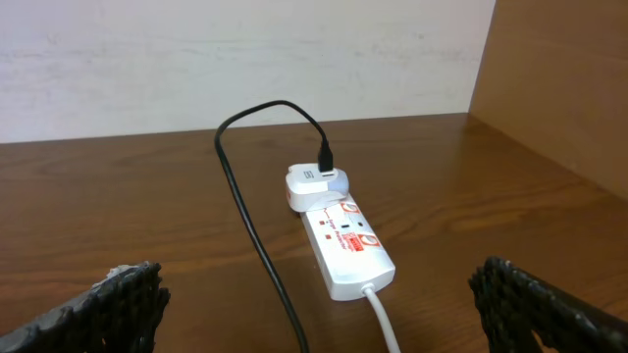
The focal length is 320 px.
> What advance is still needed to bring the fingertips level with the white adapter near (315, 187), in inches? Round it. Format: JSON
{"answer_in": 9}
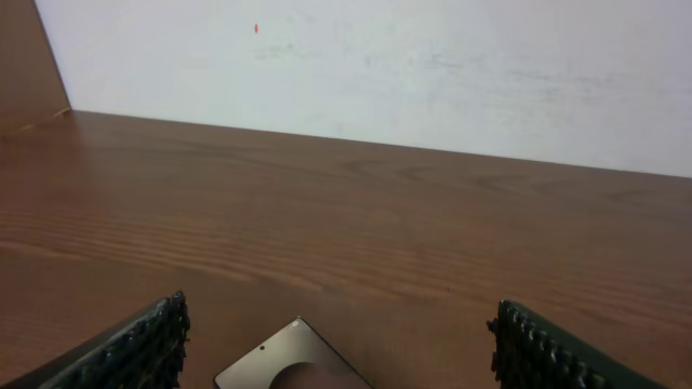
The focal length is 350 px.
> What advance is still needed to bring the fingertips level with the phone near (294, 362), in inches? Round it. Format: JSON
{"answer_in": 4}
